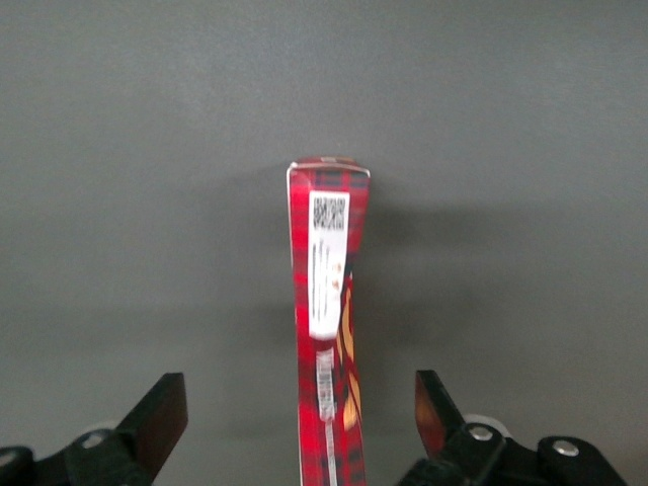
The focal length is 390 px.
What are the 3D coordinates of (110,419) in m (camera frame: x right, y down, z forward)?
(-0.186, 0.148, 0.336)

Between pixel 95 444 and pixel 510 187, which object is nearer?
pixel 95 444

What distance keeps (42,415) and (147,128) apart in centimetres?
26.2

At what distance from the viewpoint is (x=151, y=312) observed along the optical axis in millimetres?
312

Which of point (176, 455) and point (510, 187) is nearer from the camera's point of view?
point (510, 187)

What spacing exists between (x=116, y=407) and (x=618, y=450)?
0.448 metres

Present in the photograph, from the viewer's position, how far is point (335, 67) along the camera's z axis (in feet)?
0.882

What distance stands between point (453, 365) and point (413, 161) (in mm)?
173

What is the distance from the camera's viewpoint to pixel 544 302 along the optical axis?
317 millimetres

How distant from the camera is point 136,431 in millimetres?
112

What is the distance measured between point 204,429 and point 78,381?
112 millimetres

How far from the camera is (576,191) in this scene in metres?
0.295

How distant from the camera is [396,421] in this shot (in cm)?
34.3

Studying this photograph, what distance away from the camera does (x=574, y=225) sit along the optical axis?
0.989ft

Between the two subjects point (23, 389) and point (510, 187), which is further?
point (23, 389)

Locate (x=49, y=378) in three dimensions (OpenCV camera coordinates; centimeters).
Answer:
(-23.1, 10.8, 32.5)

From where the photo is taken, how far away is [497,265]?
1.012ft

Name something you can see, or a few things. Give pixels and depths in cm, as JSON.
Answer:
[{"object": "red cookie box", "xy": [326, 304], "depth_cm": 19.8}]
